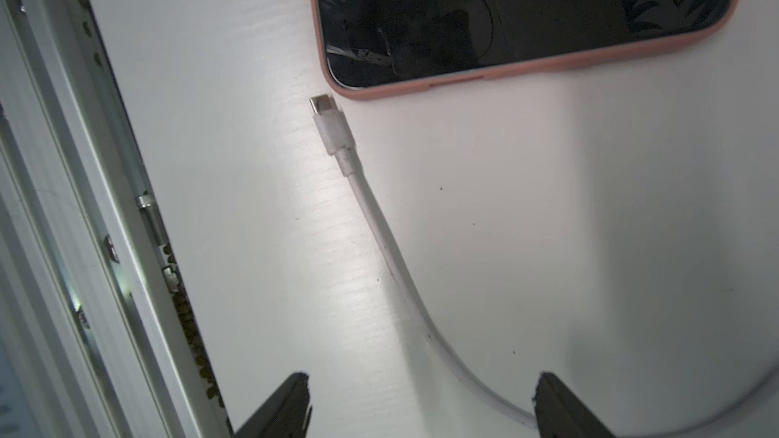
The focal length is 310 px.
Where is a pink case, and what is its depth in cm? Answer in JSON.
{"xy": [666, 43], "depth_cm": 10.8}
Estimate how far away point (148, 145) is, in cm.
14.4
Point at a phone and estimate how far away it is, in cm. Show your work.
Pixel: (429, 15)
Opposite edges: (315, 21), (724, 21)
Apparent size = 724 - 315 = 409 px
Physical size ≈ 14.7 cm
Depth = focal length * physical size / apparent size = 310 * 14.7 / 409 = 11.1 cm
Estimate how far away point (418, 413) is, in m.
0.15
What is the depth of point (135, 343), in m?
0.16
